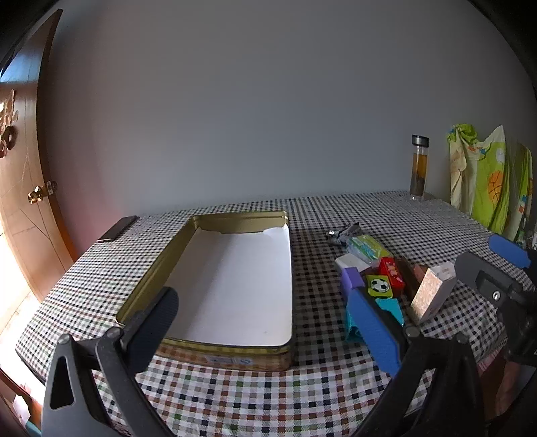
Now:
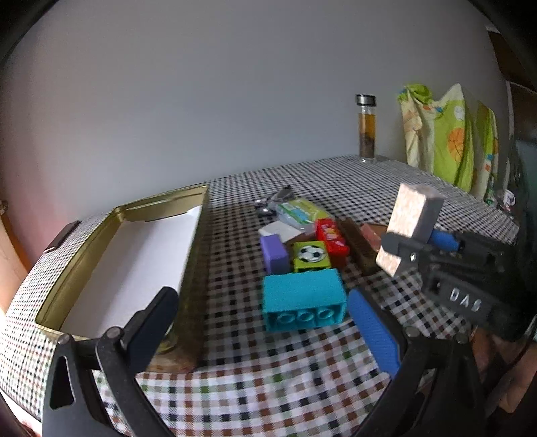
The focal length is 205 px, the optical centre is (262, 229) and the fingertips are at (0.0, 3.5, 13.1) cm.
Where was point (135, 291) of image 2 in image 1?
[223, 300]
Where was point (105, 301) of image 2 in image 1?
[192, 306]
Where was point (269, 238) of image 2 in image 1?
[350, 270]
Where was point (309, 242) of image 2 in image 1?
[378, 276]
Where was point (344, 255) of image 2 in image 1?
[401, 289]
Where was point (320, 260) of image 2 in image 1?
[386, 291]
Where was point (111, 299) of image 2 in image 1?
[198, 305]
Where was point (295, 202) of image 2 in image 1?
[362, 238]
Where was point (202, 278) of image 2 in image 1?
[293, 296]
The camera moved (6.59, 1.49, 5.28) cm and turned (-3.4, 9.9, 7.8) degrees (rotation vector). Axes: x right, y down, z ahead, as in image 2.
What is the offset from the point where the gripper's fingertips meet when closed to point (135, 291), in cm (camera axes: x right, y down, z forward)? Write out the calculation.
Match in image 1: (223, 300)
Lens distortion: too large to triangulate
Estimated depth ≈ 19.8 cm
Right of the camera ≈ -14.9 cm
Down from the camera ≈ 7.2 cm
Offset = (right, down, depth) - fingertips = (-14.9, 7.2, 19.8) - (0.0, 3.5, 13.1) = (-14.9, 3.7, 6.7) cm
Between the fingers? no
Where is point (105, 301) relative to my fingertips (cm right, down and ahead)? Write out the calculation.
Match in image 1: (192, 306)
Lens distortion: too large to triangulate
Estimated depth ≈ 18.2 cm
Right of the camera ≈ -18.8 cm
Down from the camera ≈ 8.6 cm
Offset = (right, down, depth) - fingertips = (-18.8, 8.6, 18.2) - (0.0, 3.5, 13.1) = (-18.8, 5.1, 5.1) cm
Between the fingers? no
